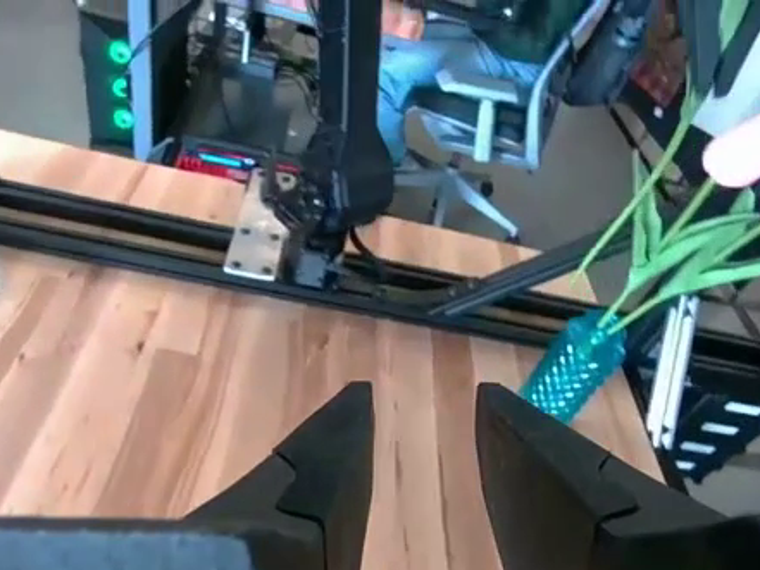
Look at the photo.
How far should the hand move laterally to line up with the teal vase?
right: 6.2 in
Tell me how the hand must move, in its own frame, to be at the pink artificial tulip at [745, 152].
right: 7.3 in, up: 1.4 in, forward: 8.3 in
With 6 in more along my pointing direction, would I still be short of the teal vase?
yep
